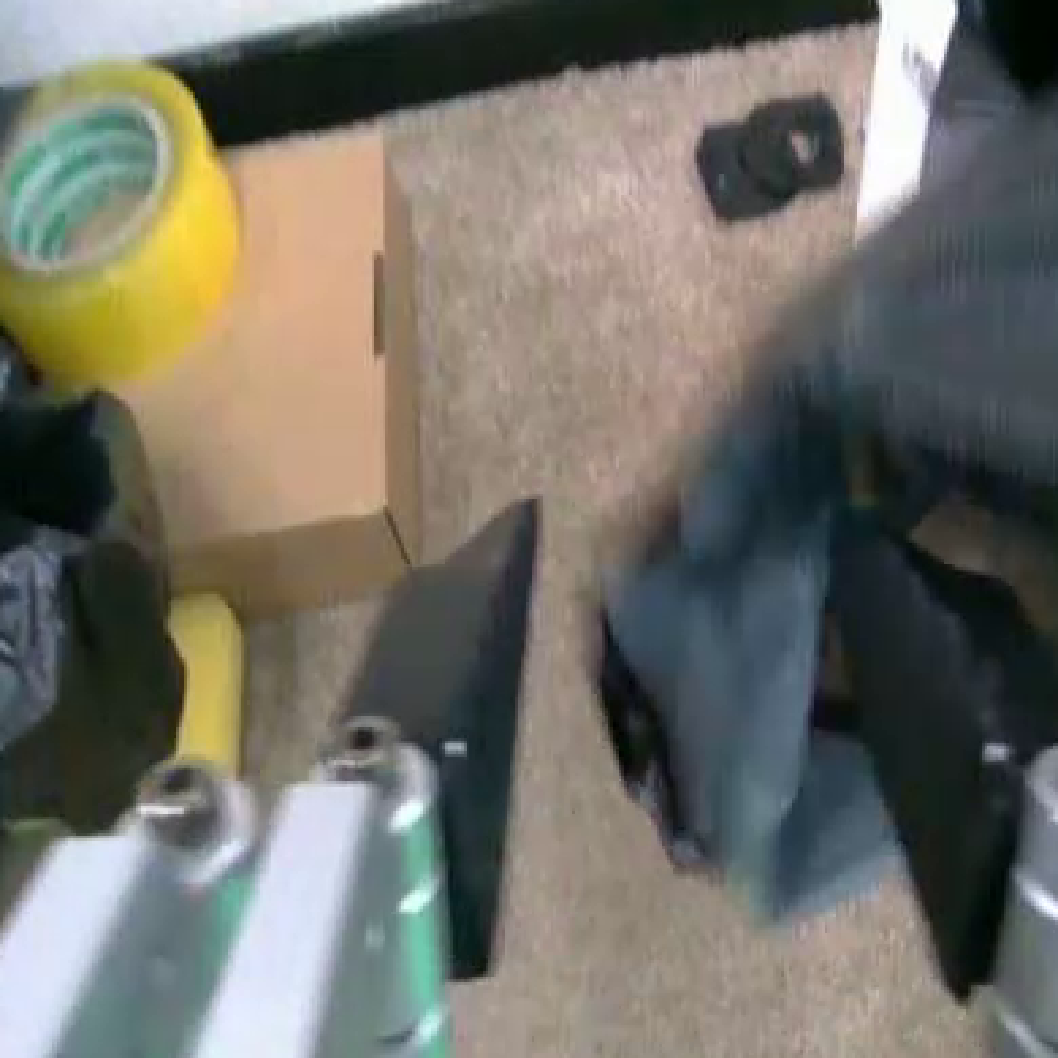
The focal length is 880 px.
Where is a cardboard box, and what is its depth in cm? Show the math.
Pixel: (283, 427)
Endpoints: (131, 382), (415, 369)
Apparent size = √((415 − 131)² + (382 − 369)²) = 284 px
Physical size ≈ 13.4 cm
Distance = focal length × physical size / apparent size = 880 × 13.4 / 284 = 41.5 cm
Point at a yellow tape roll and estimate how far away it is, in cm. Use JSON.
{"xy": [96, 237], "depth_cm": 41.3}
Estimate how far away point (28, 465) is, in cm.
32.4
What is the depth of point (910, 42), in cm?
19.4
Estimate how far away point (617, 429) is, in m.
0.462
